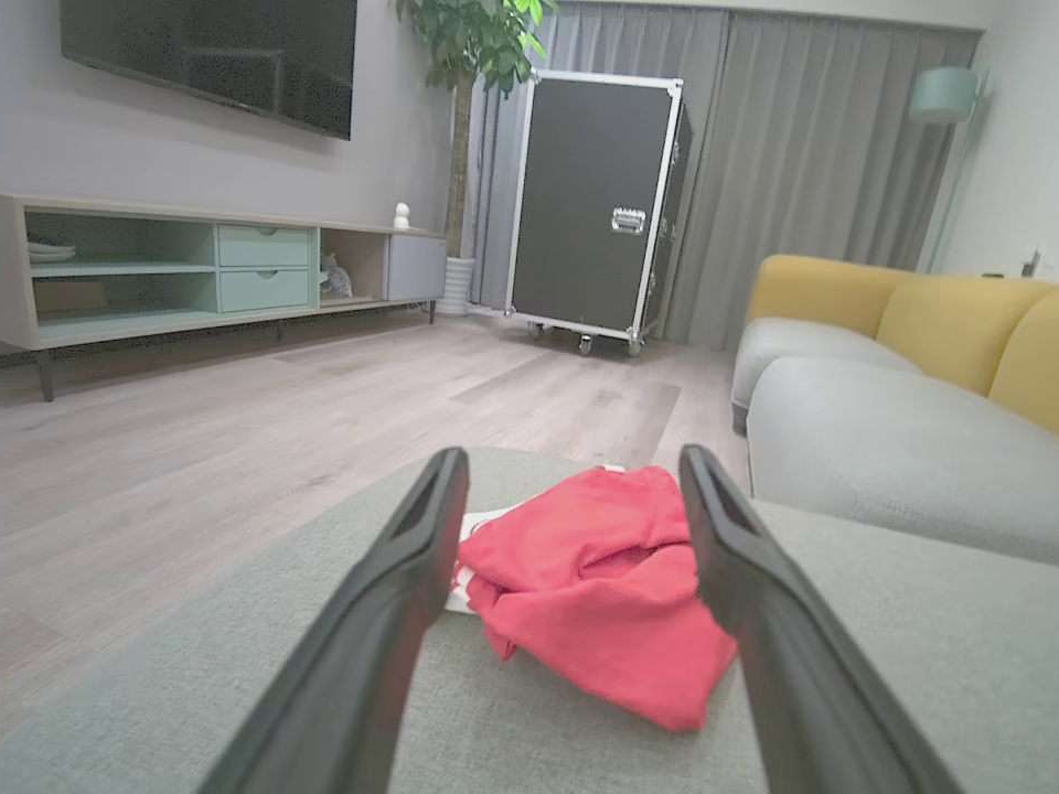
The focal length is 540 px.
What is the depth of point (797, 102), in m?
3.157
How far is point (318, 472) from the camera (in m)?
1.189
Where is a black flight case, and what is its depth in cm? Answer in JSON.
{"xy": [597, 208], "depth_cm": 255.0}
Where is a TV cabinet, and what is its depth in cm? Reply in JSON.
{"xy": [182, 269], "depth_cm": 160.5}
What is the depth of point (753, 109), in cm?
322.7
